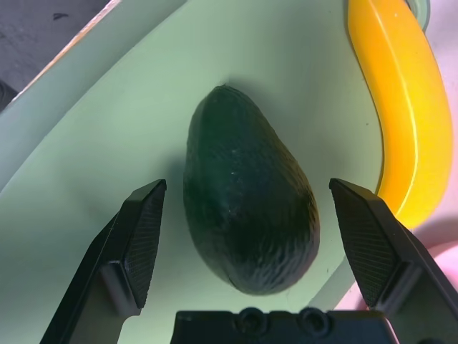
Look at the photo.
### width check, the avocado located at (250,204) vs 0.03 m: is it wider
yes

### Actual length of the avocado located at (250,204), please. In m, please.
around 0.082 m

